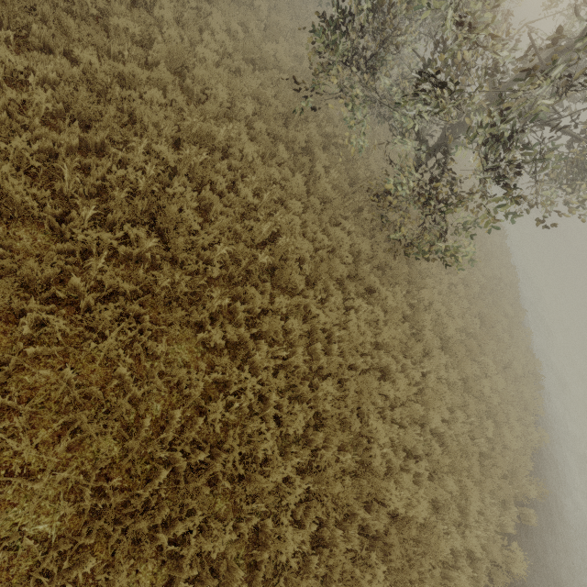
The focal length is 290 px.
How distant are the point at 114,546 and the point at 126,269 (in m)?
3.73

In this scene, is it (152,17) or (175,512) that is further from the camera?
(152,17)

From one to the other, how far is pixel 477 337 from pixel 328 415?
30.6ft

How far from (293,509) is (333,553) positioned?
0.91 meters

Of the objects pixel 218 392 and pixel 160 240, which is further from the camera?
pixel 160 240

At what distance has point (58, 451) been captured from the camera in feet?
11.0

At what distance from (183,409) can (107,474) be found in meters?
1.17

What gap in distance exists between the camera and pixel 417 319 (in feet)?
30.3

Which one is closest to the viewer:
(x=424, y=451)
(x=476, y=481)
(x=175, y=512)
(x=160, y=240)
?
(x=175, y=512)

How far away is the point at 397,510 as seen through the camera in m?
5.75

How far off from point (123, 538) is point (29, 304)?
9.86 feet

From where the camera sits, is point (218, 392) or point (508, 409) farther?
point (508, 409)

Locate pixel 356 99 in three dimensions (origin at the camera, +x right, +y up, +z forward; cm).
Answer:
(161, 497, 752)

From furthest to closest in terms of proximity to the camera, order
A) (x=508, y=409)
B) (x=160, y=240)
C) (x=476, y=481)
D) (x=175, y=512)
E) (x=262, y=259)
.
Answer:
1. (x=508, y=409)
2. (x=476, y=481)
3. (x=262, y=259)
4. (x=160, y=240)
5. (x=175, y=512)

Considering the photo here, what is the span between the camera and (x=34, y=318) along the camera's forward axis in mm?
3736

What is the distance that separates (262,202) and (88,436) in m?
5.62

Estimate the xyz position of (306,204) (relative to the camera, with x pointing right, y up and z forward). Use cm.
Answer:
(38, 255, 845)

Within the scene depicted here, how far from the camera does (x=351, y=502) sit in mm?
5086

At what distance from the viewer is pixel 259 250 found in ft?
21.5

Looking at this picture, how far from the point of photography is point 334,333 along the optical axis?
22.9 feet

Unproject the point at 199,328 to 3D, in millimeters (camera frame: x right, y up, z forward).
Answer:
(-1675, -629, 5230)

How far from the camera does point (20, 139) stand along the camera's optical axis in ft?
13.8
